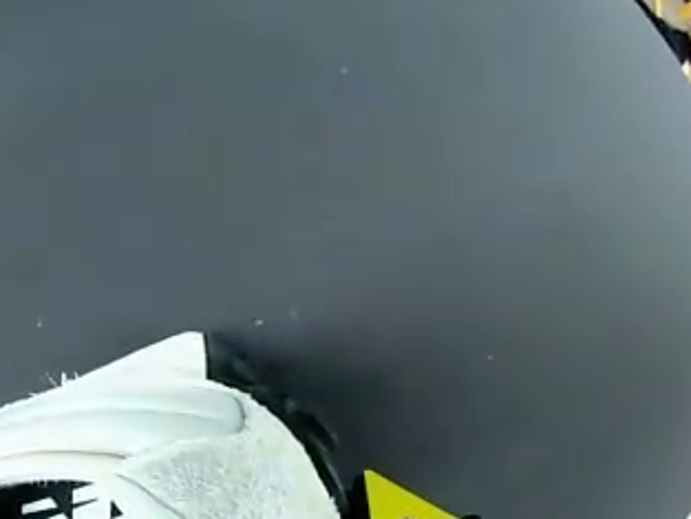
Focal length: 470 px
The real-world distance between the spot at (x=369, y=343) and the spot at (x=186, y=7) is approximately 7 inches.
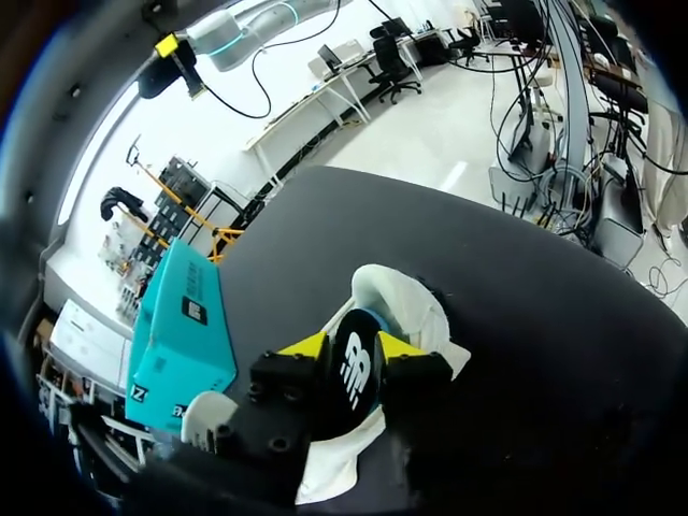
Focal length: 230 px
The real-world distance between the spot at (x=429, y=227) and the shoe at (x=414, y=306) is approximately 7 inches.
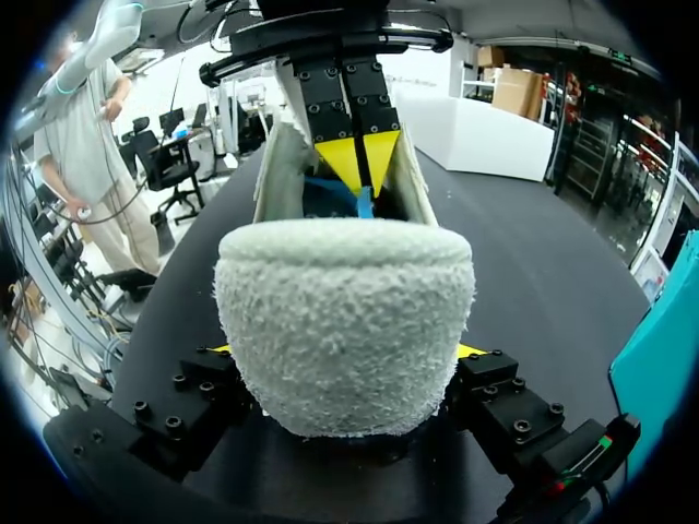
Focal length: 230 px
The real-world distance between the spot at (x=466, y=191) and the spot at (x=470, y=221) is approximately 4 inches.
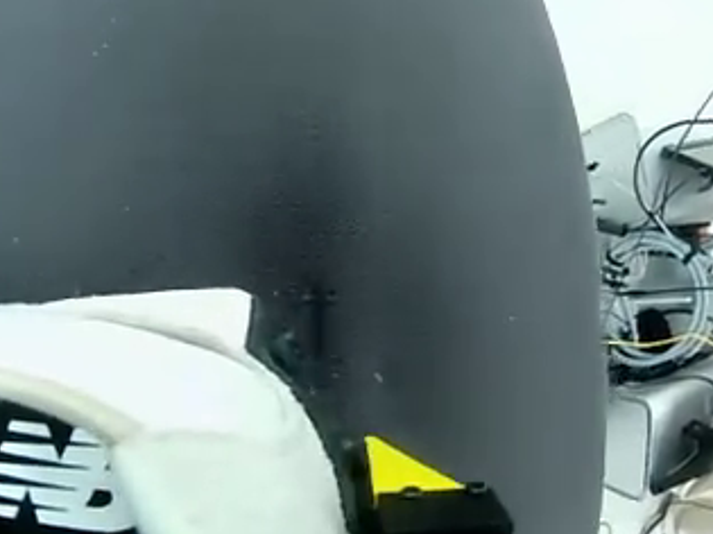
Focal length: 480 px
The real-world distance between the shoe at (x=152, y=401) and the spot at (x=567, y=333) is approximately 7 inches.
